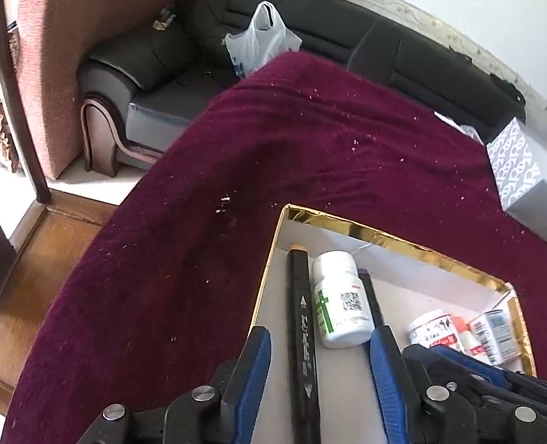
**Please report the distance between the lens and the black sofa seen at <317, 32>. Roughly is fine. Don't guess: give "not visible" if it isn't shown.**
1.15 m

**Locate the maroon tablecloth and estimate the distance from the camera (m). Don't guess: give "not visible" if it isn't shown.**
<317, 146>, 0.33 m

**Point to the gold-rimmed white tray. Don't guess: give "not visible" if it isn't shown.**
<396, 241>

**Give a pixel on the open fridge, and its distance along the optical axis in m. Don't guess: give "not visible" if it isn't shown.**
not visible

**If I drew a straight line from the spot at <309, 288> to the spot at <268, 414>, how long would it be? Roughly is fine.**
0.08 m

